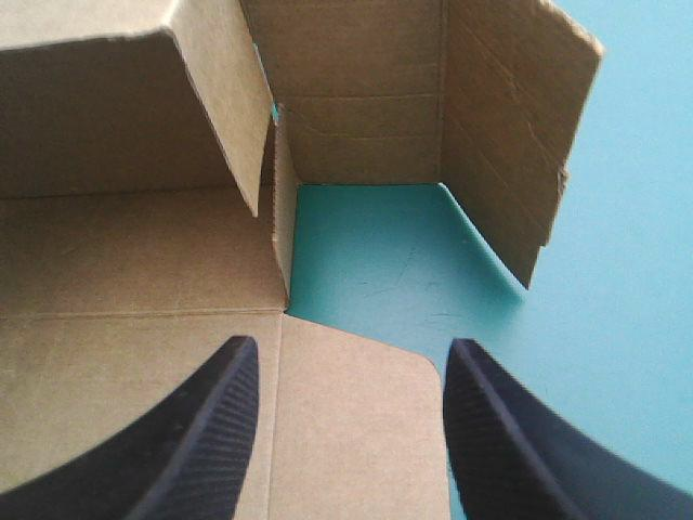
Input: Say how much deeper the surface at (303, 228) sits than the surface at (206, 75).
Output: 6.7 inches
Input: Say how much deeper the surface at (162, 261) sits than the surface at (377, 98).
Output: 2.0 inches
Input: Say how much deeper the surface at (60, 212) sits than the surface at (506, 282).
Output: 2.1 inches
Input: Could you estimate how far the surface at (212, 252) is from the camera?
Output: 14.3 inches
